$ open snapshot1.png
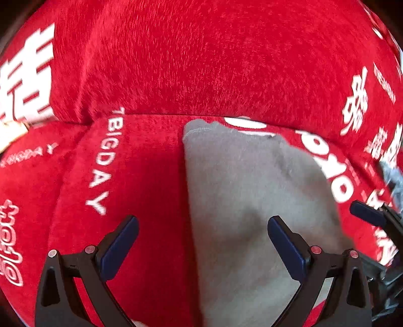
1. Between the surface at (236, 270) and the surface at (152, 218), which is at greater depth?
The surface at (152, 218), it's more distant.
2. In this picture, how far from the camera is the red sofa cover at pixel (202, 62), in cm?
Its depth is about 19.0cm.
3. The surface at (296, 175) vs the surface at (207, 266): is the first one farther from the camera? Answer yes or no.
yes
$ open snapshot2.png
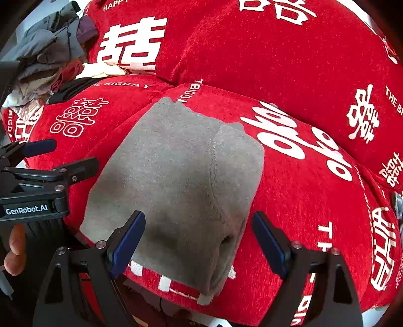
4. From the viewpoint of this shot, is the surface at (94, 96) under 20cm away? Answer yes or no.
no
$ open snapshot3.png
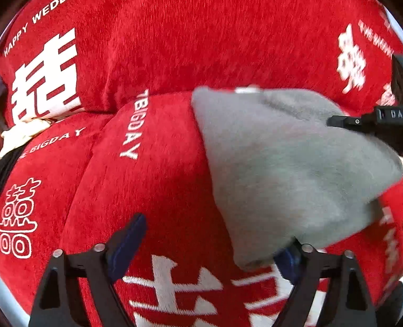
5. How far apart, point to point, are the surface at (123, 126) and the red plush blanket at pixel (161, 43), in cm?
I get 18.1cm.
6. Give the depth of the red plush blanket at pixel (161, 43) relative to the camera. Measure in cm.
The camera is 24.5cm from the red plush blanket at pixel (161, 43).
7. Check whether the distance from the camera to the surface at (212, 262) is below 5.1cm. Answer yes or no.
no
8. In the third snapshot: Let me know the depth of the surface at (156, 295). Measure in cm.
10.6cm from the camera.
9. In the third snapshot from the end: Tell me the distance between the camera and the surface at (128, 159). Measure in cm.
Estimated at 21.7cm.
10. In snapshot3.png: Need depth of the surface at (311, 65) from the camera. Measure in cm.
It's 26.7cm away.
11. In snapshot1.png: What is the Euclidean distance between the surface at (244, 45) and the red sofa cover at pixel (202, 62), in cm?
I get 7.1cm.
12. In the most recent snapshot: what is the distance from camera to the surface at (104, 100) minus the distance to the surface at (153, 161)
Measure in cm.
The surface at (104, 100) is 11.3cm farther back.
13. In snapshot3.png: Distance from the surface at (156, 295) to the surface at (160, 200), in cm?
Straight line: 9.9cm.
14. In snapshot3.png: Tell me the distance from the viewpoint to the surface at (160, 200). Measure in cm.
The camera is 17.0cm from the surface at (160, 200).
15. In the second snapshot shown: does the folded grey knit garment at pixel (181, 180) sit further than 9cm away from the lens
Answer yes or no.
yes
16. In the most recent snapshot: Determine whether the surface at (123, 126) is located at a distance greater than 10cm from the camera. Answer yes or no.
yes
